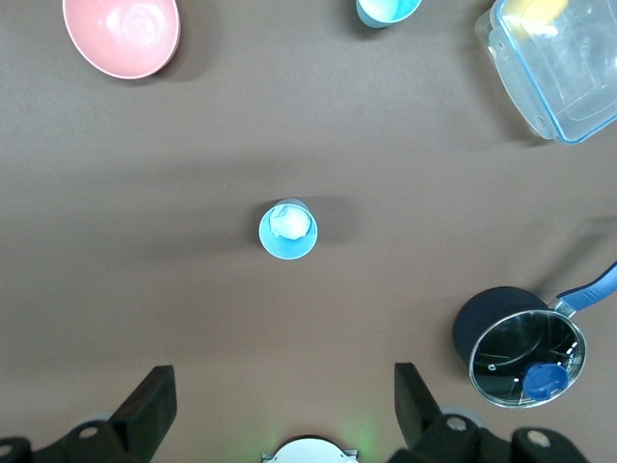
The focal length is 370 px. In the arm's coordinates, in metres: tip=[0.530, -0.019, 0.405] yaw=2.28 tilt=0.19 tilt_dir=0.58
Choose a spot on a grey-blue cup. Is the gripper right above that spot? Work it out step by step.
Grey-blue cup: pixel (287, 231)
Going straight down, the gripper lands at: (307, 191)
Gap right in the image ≈ -0.028 m
Gap up in the image ≈ -0.055 m
Image right, in the arm's axes = (cos(yaw), sin(yaw)) = (cos(2.28), sin(2.28)) = (-0.651, 0.759)
Image up, in the arm's axes = (-sin(yaw), cos(yaw)) = (-0.759, -0.651)
Move = gap right · image right + gap up · image up = -0.028 · (-0.651, 0.759) + (-0.055) · (-0.759, -0.651) = (0.060, 0.015) m
Target = tip + move = (0.530, -0.019) + (0.060, 0.015) = (0.590, -0.004) m
Length of the move = √(0.060² + 0.015²) = 0.062 m
Lined up (within 0.02 m)? 0.062 ≥ 0.02, so no
